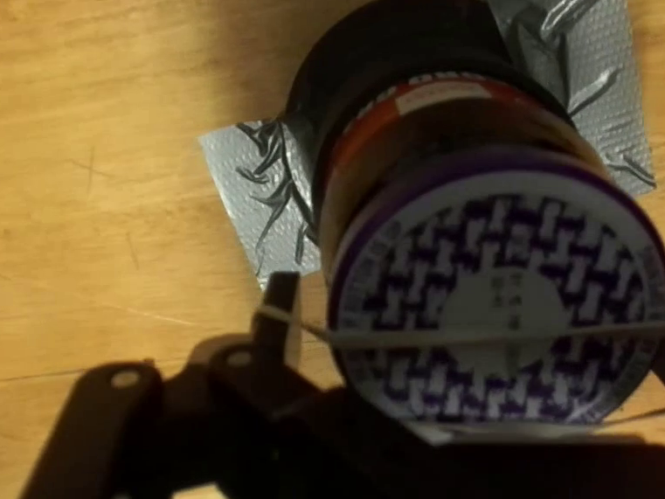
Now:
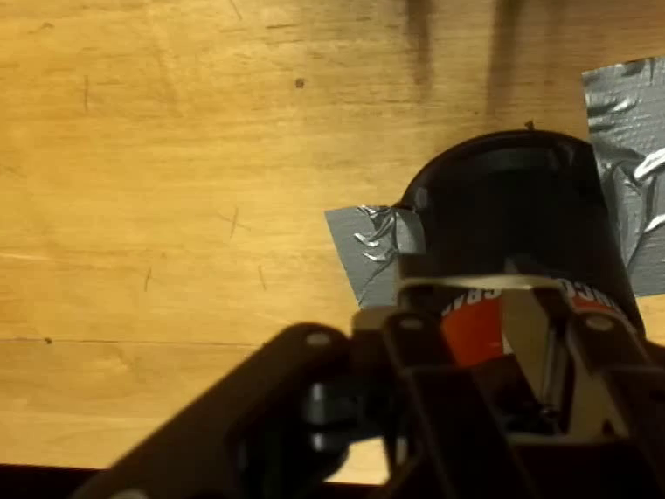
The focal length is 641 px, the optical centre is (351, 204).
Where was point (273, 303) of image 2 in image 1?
[151, 290]
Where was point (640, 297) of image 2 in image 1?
hidden
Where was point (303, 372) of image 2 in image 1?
on the gripper
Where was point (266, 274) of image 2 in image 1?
[138, 245]
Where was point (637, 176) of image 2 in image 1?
[544, 37]
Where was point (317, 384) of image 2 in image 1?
on the gripper
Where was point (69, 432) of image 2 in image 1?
out of view
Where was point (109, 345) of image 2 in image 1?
out of view
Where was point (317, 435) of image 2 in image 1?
on the gripper
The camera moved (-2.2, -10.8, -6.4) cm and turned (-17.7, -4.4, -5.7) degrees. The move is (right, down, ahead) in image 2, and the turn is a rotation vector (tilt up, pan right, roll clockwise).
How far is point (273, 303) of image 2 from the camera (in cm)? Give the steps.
Match in image 1: (151, 290)
Lens distortion: small
Without the rotation = (151, 290) rotated by (17.7, 4.4, 5.7) degrees = (205, 73)
Parallax in y = 73 - 303 = -230 px
Pixels from centre = 73 - 204 = -131 px
Depth = (focal length * move down - pixels from centre * move ahead) / parallax = (641 * (-10.8) - (-131) * (-6.4)) / (-230) = (-6922.8 - 838.4) / (-230) = -7761.2 / (-230) = 33.7 cm
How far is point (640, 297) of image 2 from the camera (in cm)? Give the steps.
Match in image 1: hidden, so can't triangulate
Estimated depth: about 30.9 cm
